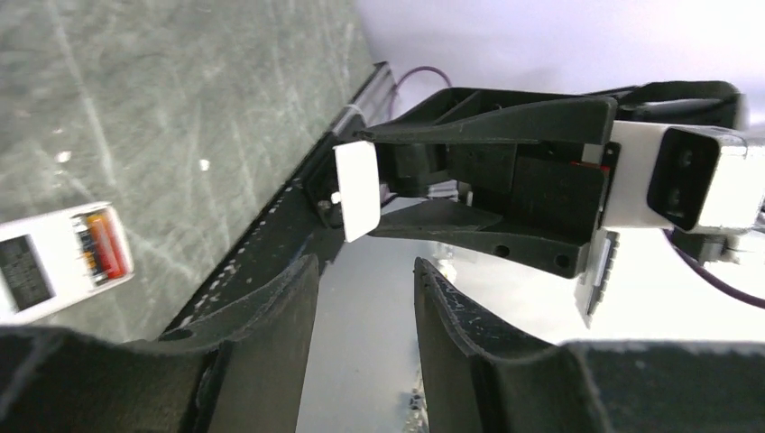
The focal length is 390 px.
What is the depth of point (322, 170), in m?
0.49
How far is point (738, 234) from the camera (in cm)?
16.1
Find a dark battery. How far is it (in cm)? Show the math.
Pixel: (99, 277)
Edge pixels: (77, 216), (101, 282)
Apparent span = √((101 − 77)² + (282 − 216)²) = 70 px
Physical span ≈ 4.3 cm
Distance = focal length × physical span ÷ apparent span = 390 × 4.3 ÷ 70 = 24.0 cm
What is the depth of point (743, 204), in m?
0.16
